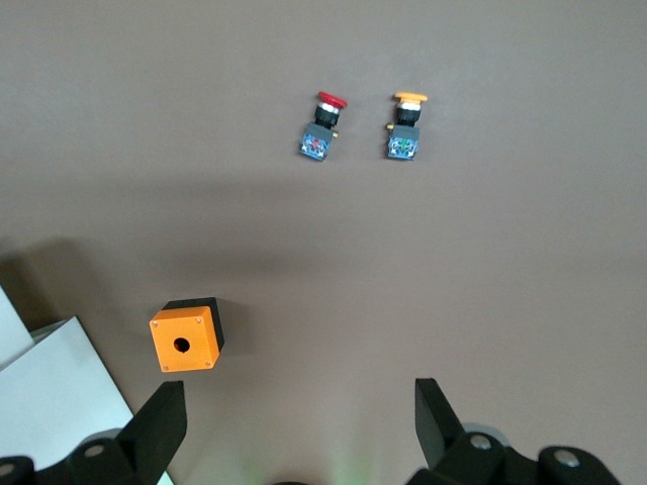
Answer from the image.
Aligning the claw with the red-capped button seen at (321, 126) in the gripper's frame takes 0.9 cm to the right and 16.5 cm up.
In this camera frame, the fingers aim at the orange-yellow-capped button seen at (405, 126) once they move up.
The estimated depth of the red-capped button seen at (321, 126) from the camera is 47.5 cm.
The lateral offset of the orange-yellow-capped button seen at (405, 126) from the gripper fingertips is 11.1 cm to the right.
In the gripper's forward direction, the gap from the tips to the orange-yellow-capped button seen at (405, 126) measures 33.0 cm.
